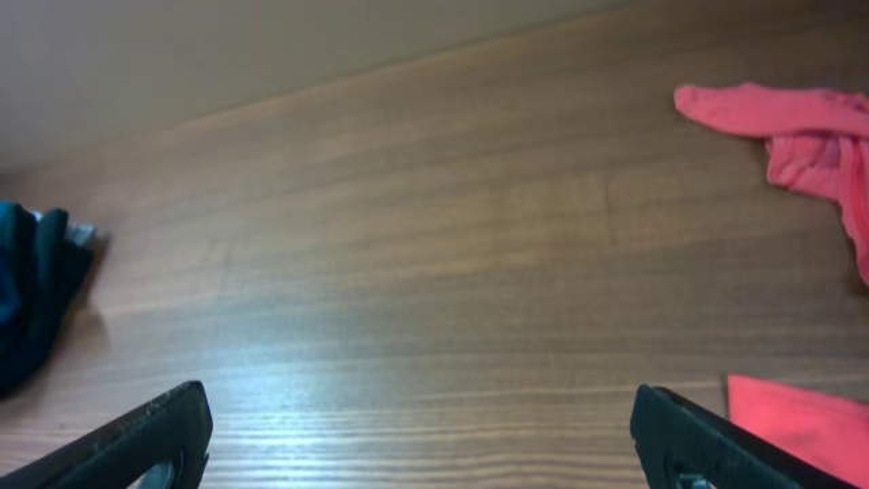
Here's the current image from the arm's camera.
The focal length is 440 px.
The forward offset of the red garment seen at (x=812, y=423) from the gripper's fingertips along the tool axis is 14.2 centimetres.
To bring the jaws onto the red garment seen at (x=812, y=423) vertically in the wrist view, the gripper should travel 15.5 centimetres down.
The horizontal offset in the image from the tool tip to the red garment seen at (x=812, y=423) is 25.0 centimetres to the right.
